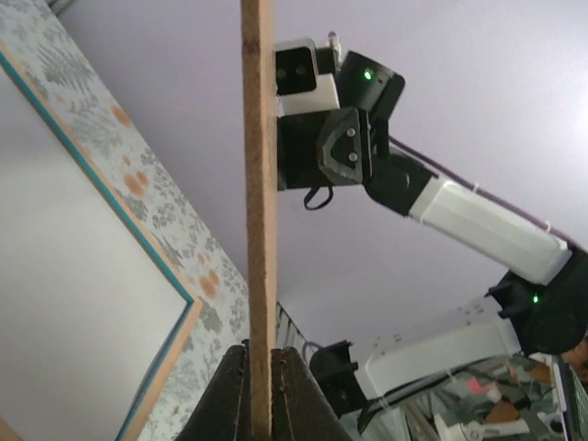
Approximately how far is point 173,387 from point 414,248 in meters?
0.548

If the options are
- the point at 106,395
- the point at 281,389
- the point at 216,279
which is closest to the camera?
the point at 281,389

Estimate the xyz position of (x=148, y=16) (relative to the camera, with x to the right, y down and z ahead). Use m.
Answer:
(-0.269, -0.377, 0.778)

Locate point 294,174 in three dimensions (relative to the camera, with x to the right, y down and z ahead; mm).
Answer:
(-1, -42, 404)

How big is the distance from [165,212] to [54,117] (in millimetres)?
224

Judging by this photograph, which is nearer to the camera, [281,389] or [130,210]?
[281,389]

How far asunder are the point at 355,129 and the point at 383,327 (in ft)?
2.068

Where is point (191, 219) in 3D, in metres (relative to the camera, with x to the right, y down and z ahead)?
(-0.187, -0.002, 0.779)

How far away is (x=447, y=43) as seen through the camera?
0.759 meters

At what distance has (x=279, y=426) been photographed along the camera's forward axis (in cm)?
6.6

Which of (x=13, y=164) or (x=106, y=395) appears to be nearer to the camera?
(x=106, y=395)

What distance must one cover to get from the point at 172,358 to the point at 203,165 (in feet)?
1.408

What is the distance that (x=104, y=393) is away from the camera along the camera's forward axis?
0.390m

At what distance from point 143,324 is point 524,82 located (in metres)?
0.713

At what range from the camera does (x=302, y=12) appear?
30.00 inches

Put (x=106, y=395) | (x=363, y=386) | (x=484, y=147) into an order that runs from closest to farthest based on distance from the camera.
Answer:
(x=106, y=395) < (x=363, y=386) < (x=484, y=147)

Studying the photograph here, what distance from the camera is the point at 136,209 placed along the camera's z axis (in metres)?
0.620

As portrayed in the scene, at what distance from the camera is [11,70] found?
51.9 cm

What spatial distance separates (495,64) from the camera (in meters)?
0.761

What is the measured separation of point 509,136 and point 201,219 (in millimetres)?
569

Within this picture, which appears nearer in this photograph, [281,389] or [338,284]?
[281,389]

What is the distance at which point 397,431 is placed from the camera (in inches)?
46.57

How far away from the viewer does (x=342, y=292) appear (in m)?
0.905
